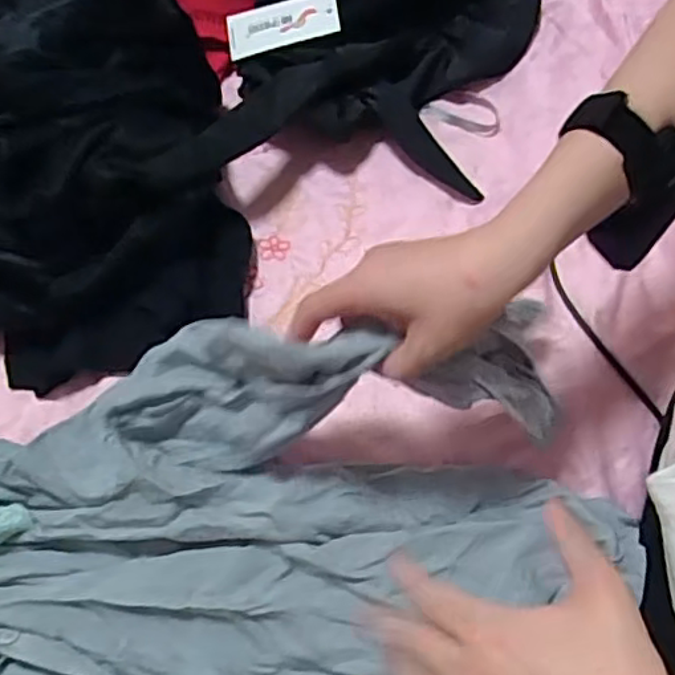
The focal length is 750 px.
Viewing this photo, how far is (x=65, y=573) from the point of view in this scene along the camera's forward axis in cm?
52.5

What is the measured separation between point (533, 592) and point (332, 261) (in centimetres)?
29.5

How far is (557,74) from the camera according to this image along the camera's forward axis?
2.178ft

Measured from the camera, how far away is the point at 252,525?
1.641 ft

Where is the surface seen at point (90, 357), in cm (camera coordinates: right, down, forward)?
(-18.0, 1.4, 57.9)

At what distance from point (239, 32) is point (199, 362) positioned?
29.5 cm

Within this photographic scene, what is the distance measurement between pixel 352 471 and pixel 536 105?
368mm

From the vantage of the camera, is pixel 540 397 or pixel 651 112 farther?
pixel 540 397

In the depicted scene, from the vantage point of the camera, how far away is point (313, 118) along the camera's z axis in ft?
2.018

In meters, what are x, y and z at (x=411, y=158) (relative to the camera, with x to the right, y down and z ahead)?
(0.066, -0.154, 0.635)

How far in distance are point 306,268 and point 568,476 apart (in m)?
0.261

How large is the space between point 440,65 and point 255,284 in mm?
256

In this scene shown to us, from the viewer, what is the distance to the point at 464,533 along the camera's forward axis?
0.483m

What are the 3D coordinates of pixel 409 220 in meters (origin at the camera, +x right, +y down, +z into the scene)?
(0.063, -0.099, 0.624)

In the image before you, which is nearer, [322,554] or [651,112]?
[651,112]

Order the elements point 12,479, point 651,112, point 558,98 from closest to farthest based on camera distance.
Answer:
point 651,112 < point 12,479 < point 558,98

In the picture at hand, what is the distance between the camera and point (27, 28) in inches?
23.09

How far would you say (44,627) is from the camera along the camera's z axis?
0.507 m

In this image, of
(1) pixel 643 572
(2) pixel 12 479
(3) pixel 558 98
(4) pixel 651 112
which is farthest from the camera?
(3) pixel 558 98

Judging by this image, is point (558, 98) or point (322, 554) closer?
point (322, 554)

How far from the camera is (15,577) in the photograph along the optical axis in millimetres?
529

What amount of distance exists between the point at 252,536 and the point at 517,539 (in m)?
0.173

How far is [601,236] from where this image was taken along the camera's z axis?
41.9 centimetres
